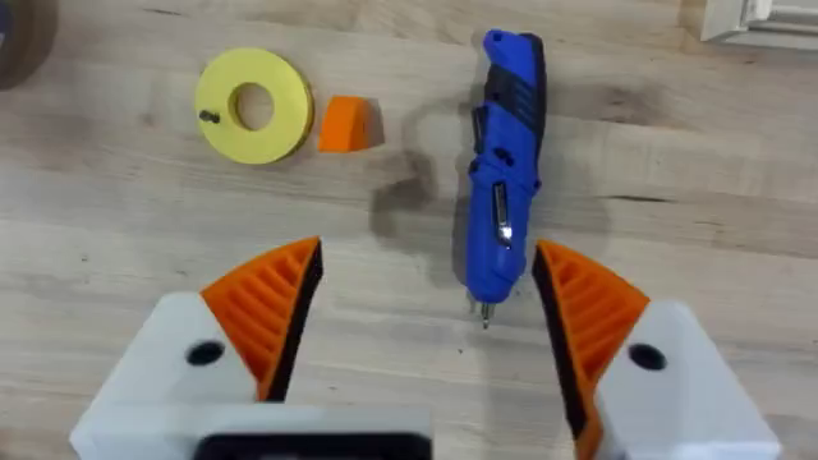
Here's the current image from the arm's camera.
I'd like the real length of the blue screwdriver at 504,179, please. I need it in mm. 201 mm
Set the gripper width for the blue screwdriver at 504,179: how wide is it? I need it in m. 0.053 m
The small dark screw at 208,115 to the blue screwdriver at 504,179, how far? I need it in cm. 23.2 cm
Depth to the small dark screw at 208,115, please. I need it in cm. 36.2 cm
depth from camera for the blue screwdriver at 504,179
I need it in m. 0.346 m
